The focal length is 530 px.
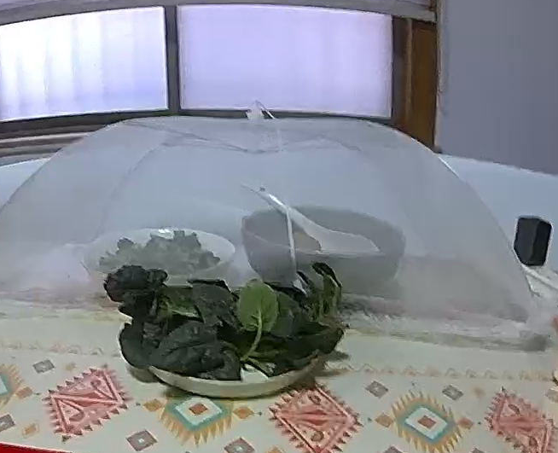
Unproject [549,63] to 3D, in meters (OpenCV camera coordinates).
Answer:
(0.872, -0.547, 1.458)

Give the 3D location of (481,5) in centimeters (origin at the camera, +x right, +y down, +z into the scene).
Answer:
(63.3, -68.3, 141.2)

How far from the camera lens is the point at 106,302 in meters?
0.54

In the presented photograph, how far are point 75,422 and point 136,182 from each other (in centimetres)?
31.9

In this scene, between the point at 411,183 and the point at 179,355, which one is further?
the point at 411,183

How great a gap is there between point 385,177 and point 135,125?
0.30 metres

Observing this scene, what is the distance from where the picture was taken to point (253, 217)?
0.62 m

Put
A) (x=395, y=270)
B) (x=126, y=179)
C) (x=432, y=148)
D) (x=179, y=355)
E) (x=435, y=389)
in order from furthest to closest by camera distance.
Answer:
(x=432, y=148) → (x=126, y=179) → (x=395, y=270) → (x=435, y=389) → (x=179, y=355)

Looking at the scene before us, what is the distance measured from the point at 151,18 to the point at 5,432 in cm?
147.7

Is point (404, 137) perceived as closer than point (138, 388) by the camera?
No

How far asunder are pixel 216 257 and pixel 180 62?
114.6 centimetres

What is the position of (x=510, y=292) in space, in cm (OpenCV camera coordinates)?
(25.0, 5.7, 52.2)

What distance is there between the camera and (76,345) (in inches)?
18.33

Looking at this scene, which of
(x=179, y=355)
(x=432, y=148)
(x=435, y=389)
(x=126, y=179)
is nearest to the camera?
(x=179, y=355)

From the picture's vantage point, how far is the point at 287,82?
1.63m

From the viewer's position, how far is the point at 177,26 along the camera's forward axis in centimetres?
154.7

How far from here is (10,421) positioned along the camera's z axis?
342 millimetres

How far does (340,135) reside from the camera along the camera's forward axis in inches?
24.59

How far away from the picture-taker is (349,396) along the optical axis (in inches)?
16.51

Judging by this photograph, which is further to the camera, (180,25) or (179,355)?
(180,25)

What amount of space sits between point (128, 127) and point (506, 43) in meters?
1.29

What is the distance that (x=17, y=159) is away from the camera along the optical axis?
5.070ft

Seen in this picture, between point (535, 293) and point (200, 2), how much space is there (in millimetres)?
1213
